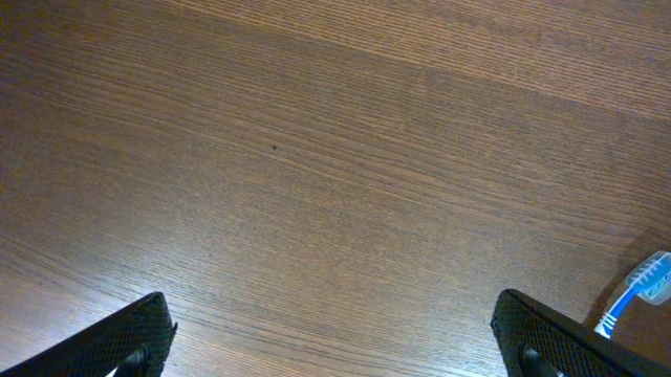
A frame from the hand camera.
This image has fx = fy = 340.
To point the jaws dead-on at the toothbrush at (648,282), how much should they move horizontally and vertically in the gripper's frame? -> 23.2 centimeters right and 10.0 centimeters down
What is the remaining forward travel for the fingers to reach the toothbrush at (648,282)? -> 12.4 centimeters
